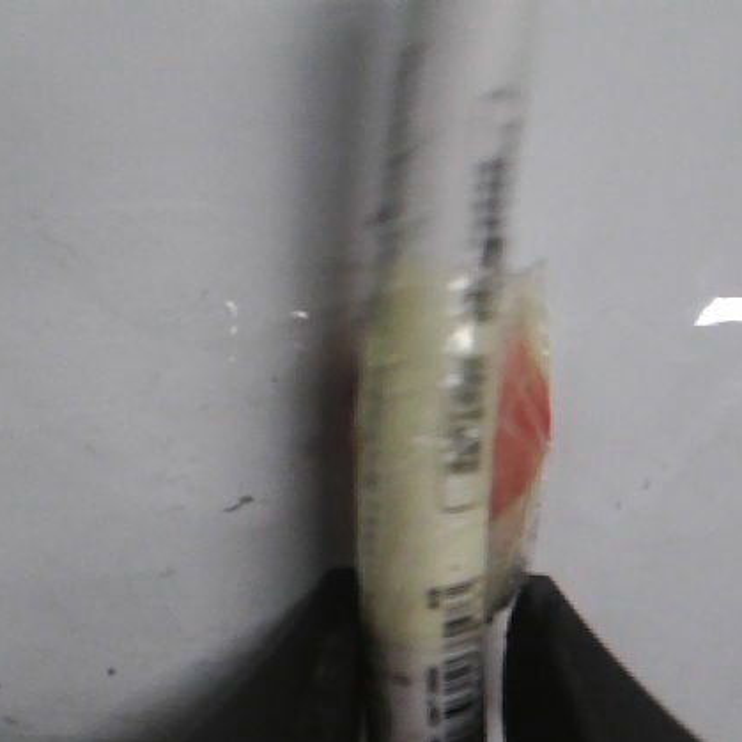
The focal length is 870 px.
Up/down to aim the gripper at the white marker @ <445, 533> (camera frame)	Up
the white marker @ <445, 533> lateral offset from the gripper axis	Right: 0.1 centimeters
